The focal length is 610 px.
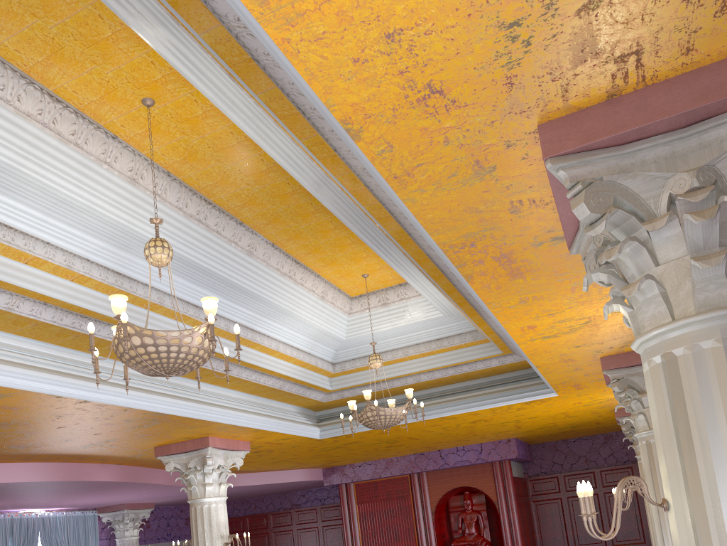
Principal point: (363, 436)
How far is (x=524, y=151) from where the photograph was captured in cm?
268

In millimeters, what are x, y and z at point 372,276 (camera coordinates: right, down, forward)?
(118, -2135, 8098)

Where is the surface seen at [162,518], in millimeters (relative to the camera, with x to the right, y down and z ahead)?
(-6098, 2479, 18421)

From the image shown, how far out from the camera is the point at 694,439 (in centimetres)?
244

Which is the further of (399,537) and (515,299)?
(399,537)

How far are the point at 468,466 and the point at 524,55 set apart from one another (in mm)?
12802

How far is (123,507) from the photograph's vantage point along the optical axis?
51.9 feet

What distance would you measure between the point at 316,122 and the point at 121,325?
1718 mm

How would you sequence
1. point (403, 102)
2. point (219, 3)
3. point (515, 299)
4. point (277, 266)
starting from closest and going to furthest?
point (403, 102), point (219, 3), point (515, 299), point (277, 266)

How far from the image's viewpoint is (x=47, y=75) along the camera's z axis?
13.5 feet

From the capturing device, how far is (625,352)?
6726 millimetres

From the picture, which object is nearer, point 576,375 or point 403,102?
point 403,102

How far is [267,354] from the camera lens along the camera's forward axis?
8.12 metres

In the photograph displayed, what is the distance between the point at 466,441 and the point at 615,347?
719 cm

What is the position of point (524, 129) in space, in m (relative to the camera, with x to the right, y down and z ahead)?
(0.67, -1.27, 2.52)

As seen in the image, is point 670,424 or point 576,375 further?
point 576,375

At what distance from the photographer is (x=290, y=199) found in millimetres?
5997

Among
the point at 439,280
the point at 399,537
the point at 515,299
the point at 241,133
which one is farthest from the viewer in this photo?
the point at 399,537

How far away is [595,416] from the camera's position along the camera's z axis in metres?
11.9

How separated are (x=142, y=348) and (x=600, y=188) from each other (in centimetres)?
283

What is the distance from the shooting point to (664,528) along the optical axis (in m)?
6.71

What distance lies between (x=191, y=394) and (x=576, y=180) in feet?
19.9

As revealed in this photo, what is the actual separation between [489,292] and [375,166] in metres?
1.92
